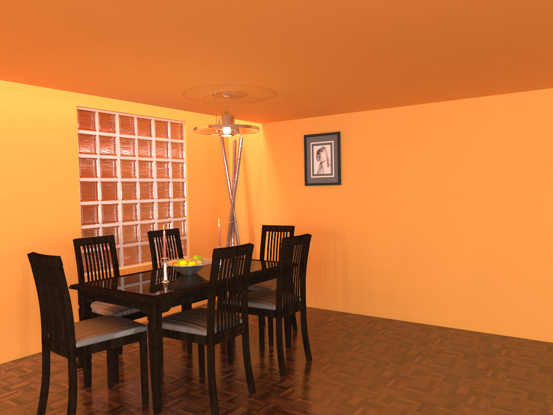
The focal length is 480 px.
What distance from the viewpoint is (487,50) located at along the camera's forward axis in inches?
89.4

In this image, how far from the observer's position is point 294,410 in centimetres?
233

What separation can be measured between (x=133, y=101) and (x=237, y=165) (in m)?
1.27

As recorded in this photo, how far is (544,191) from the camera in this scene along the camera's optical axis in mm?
3245

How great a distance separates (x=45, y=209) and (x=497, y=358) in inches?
123

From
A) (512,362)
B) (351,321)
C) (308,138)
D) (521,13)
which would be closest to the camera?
(521,13)

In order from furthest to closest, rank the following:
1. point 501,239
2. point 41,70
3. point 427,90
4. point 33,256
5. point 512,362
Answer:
1. point 501,239
2. point 427,90
3. point 512,362
4. point 41,70
5. point 33,256

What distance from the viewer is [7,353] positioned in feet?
10.2

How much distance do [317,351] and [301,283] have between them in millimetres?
522

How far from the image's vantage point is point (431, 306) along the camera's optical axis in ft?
12.2

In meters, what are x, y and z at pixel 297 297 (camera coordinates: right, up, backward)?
(0.13, -0.55, -2.94)

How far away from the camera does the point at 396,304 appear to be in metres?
3.89

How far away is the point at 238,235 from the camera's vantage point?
450cm

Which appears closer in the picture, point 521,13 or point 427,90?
point 521,13

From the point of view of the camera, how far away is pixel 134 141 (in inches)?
155

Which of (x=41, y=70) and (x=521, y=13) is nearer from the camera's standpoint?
(x=521, y=13)

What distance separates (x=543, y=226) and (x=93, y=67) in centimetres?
298

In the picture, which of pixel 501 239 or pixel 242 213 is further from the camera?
pixel 242 213

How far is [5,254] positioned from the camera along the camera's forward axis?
3.09m

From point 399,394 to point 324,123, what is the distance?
2.43 meters

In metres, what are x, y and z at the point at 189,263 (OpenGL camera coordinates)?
(-0.52, -0.33, -2.83)

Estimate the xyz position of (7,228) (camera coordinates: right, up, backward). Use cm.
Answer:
(-174, -14, -309)

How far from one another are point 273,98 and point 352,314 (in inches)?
76.8
